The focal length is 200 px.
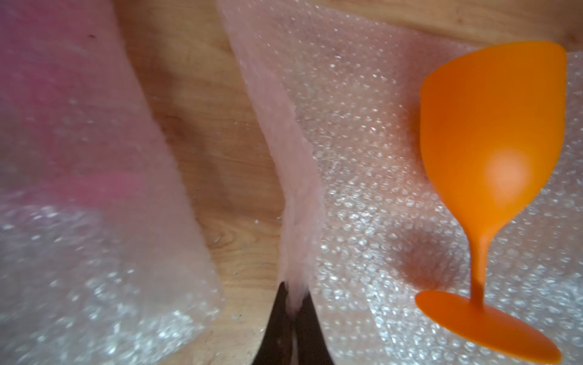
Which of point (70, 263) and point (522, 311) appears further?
point (522, 311)

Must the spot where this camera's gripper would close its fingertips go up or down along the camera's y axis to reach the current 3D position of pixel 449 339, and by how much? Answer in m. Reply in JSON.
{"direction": "down", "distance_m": 0.076}

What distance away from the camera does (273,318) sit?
72mm

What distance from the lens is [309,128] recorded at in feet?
0.573

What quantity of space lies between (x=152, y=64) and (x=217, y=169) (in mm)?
99

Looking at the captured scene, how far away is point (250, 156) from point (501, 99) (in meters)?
0.170

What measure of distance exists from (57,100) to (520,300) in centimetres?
36.1

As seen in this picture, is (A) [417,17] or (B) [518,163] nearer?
(B) [518,163]

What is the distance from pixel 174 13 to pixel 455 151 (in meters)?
0.246

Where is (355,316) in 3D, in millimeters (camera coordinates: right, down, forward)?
(49, 103, 162)

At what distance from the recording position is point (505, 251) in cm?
18.8

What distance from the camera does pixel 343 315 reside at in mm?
162

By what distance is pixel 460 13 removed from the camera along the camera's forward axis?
22.0 cm

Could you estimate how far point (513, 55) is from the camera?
119 mm

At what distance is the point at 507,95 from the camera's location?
12.0 cm

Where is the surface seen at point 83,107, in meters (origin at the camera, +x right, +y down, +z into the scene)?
(-0.112, -0.035, 0.109)

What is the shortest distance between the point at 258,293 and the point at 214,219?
0.215 feet

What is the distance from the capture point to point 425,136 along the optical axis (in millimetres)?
152

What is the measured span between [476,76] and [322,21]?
131mm

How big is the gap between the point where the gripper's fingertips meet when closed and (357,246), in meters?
0.089

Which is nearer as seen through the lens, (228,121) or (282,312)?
(282,312)

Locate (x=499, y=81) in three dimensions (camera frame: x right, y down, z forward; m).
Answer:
(0.122, -0.053, 0.121)

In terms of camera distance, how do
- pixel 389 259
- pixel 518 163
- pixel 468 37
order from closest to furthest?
pixel 518 163 < pixel 389 259 < pixel 468 37

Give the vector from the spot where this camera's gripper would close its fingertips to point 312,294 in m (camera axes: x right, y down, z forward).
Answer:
(0.014, 0.037, 0.067)

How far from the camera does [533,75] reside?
0.115 metres

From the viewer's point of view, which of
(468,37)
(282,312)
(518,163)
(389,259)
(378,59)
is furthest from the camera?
(468,37)

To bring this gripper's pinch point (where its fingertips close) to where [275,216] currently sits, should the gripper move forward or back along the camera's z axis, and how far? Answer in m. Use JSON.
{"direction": "forward", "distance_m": 0.074}
